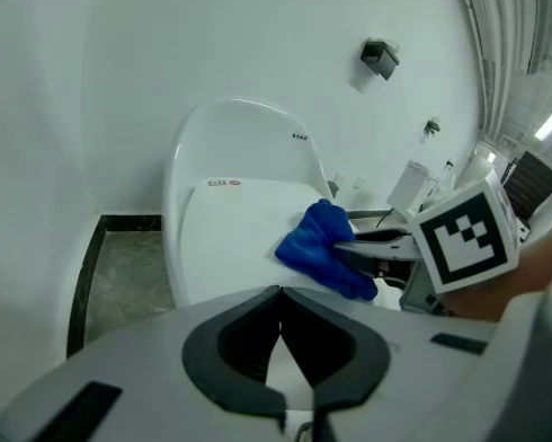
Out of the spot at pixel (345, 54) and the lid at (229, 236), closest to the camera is the lid at (229, 236).
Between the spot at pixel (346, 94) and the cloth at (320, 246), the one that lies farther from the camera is the spot at pixel (346, 94).
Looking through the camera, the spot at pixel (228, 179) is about 32.8 cm away.
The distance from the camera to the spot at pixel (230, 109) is 30.7 cm.
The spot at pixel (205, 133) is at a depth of 29.5 cm.
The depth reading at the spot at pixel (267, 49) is 42.4 cm.
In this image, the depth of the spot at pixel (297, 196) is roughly 39.2 cm.
